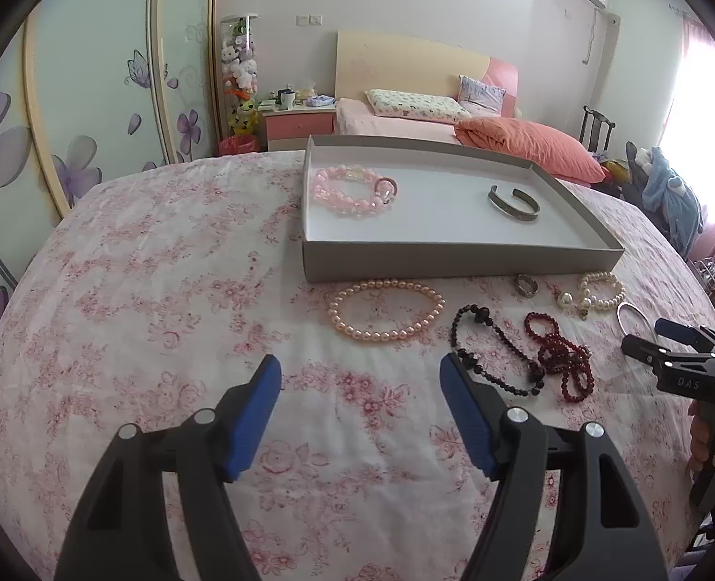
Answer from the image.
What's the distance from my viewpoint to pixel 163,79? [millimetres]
Approximately 825 mm.
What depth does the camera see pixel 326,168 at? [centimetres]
28.4 cm or so.
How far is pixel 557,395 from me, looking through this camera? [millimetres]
Close to 141 mm.
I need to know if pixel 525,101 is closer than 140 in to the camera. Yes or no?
yes
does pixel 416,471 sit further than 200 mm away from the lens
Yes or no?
no
